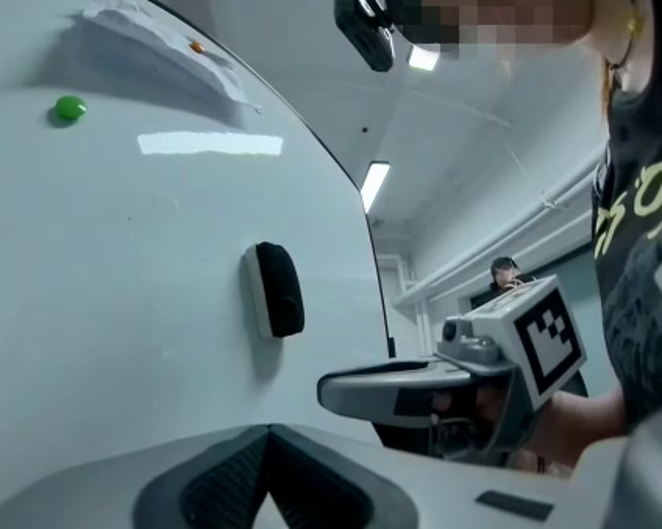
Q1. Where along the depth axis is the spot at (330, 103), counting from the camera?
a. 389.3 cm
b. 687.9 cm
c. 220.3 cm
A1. c

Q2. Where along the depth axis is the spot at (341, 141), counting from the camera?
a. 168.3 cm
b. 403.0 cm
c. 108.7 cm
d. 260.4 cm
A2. d

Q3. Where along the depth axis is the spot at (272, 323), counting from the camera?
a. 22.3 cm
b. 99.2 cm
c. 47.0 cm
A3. a

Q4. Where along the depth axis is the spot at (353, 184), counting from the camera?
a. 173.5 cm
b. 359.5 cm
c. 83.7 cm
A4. c

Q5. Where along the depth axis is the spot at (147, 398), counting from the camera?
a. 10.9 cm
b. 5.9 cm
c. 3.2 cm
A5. a

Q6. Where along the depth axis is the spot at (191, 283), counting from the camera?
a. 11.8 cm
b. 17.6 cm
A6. b

